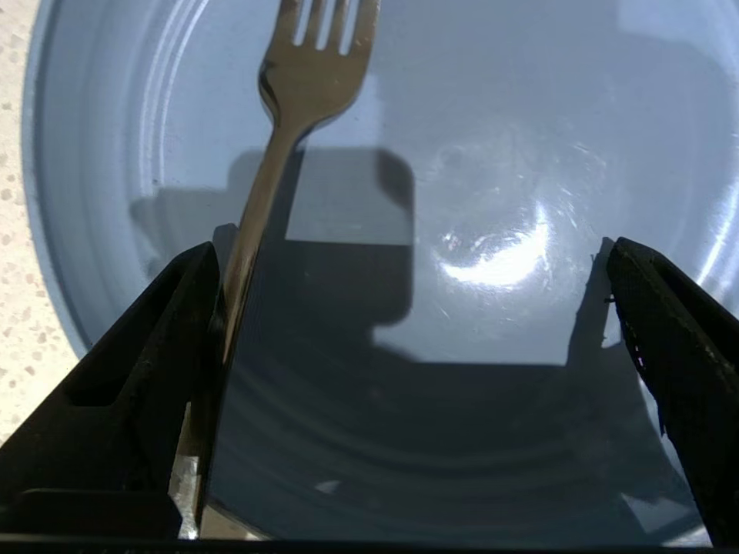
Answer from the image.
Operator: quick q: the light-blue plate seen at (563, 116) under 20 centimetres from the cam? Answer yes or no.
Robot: yes
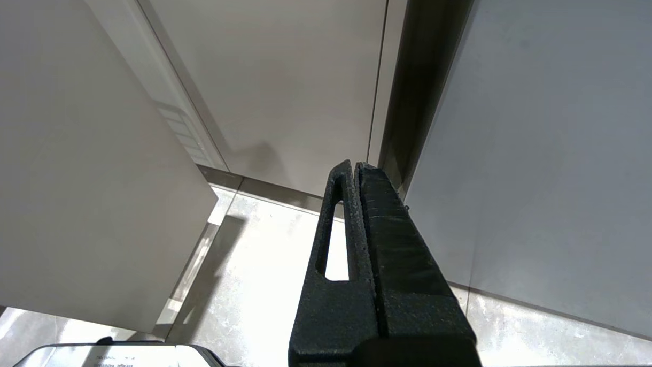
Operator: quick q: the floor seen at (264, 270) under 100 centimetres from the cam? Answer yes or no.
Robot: yes
